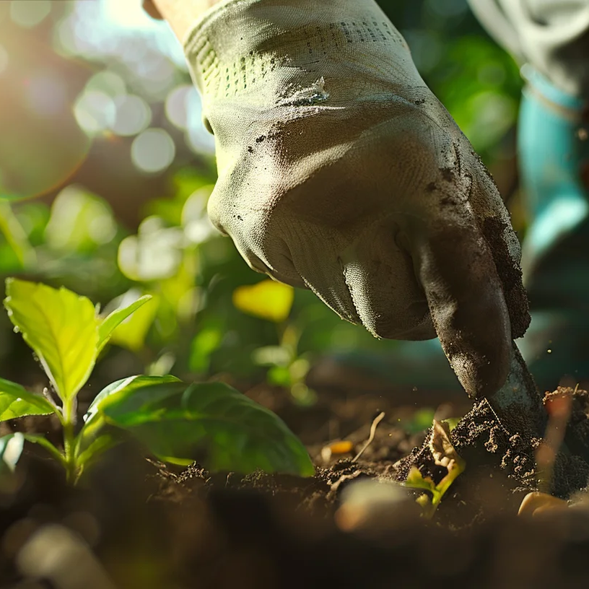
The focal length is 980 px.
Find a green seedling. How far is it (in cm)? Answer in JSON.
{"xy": [116, 405], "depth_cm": 37.2}
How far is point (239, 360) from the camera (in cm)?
80.8
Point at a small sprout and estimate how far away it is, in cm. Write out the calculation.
Pixel: (441, 460)
Opposite edges: (424, 515), (445, 426)
Size in pixels = sqrt((445 - 424)**2 + (515 - 426)**2) = 91 px
Actual size ~ 4.0 cm
Depth = focal length * actual size / size in pixels = 980 * 4.0 / 91 = 43.1 cm
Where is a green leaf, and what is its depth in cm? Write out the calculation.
Pixel: (205, 426)
Opposite edges: (106, 398), (307, 455)
Size in pixels = sqrt((307 - 106)**2 + (455 - 398)**2) = 209 px
Actual size ~ 7.9 cm
Depth = focal length * actual size / size in pixels = 980 * 7.9 / 209 = 37.0 cm
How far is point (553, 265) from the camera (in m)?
0.82
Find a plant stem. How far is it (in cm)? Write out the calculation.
Pixel: (70, 447)
Opposite edges: (67, 411), (72, 484)
Size in pixels = sqrt((72 - 67)**2 + (484 - 411)**2) = 73 px
Actual size ~ 3.0 cm
Depth = focal length * actual size / size in pixels = 980 * 3.0 / 73 = 40.3 cm
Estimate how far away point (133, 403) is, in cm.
37.3
